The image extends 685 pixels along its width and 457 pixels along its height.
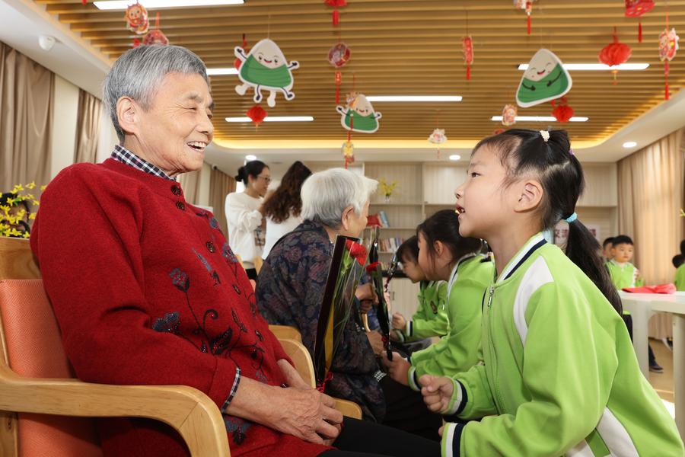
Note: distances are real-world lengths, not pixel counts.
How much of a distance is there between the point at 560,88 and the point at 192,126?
148 inches

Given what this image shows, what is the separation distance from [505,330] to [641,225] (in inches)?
339

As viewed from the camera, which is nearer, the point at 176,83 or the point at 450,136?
the point at 176,83

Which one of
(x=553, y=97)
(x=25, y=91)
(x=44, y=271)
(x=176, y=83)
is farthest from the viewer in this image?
(x=25, y=91)

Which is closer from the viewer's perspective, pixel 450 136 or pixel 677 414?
pixel 677 414

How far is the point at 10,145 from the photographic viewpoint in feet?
16.6

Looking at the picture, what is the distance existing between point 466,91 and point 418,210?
353 cm

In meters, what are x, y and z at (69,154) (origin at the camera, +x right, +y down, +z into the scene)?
(-3.32, -0.89, 6.11)

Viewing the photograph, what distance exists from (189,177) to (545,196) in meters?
8.45

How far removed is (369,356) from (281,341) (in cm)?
34

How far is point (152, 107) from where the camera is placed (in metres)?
1.09

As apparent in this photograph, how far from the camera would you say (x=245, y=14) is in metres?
4.54

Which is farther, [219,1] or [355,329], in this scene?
[219,1]

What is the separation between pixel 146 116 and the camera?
3.58 ft

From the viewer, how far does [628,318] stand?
2881 mm

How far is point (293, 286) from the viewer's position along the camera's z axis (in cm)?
166

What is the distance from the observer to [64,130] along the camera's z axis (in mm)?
6016

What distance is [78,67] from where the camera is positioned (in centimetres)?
541

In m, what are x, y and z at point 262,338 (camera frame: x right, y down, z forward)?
(-0.18, 0.25, 1.12)

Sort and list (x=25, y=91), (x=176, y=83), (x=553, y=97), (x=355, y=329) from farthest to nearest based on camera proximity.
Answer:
(x=25, y=91)
(x=553, y=97)
(x=355, y=329)
(x=176, y=83)

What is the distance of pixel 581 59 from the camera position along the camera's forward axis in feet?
17.3

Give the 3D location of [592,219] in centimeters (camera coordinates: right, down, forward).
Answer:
(473, -17, 950)

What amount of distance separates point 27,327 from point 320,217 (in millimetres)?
1141
